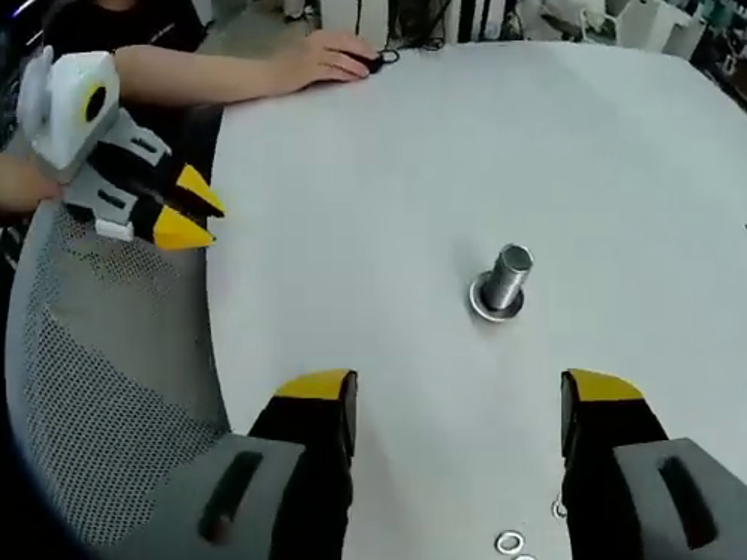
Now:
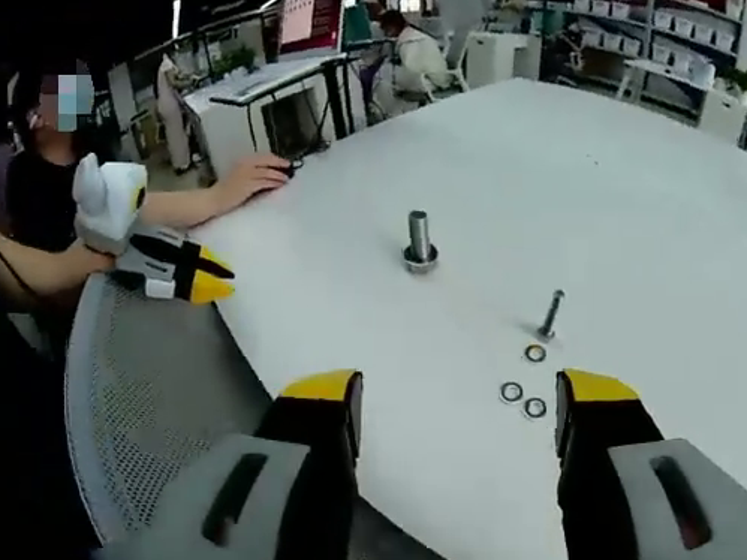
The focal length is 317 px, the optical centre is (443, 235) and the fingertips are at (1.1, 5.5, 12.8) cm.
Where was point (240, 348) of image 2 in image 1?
[209, 316]
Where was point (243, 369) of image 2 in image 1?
[207, 342]
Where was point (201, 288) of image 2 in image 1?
[165, 234]
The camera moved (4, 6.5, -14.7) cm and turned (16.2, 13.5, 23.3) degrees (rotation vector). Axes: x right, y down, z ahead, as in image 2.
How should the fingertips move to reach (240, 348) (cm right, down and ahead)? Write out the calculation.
Match in image 1: (209, 316)
Lens distortion: too large to triangulate
Estimated depth ≈ 26.1 cm
Right of the camera ≈ -20.8 cm
Down from the camera ≈ 11.5 cm
Offset = (right, down, depth) − fingertips = (-20.8, 11.5, 26.1) − (1.1, 5.5, 12.8) = (-21.9, 6.0, 13.3) cm
Would closing now pinch that exact spot? no
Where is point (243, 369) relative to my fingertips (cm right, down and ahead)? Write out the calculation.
Match in image 1: (207, 342)
Lens distortion: too large to triangulate
Estimated depth ≈ 24.9 cm
Right of the camera ≈ -20.0 cm
Down from the camera ≈ 13.3 cm
Offset = (right, down, depth) − fingertips = (-20.0, 13.3, 24.9) − (1.1, 5.5, 12.8) = (-21.1, 7.8, 12.1) cm
Would closing now pinch that exact spot? no
